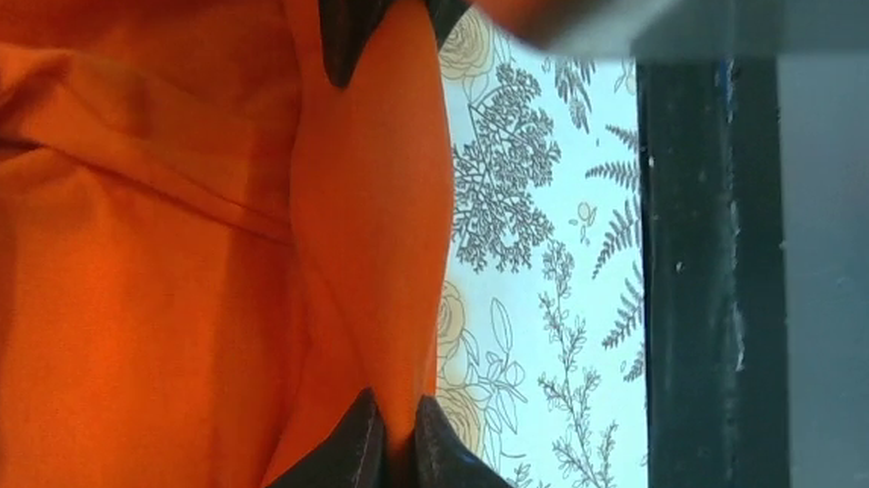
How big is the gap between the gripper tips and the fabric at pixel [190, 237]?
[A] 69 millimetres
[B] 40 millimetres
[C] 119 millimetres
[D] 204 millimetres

[A] 69 millimetres

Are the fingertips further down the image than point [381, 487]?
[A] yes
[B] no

[B] no

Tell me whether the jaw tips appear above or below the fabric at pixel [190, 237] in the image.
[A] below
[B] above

[A] below

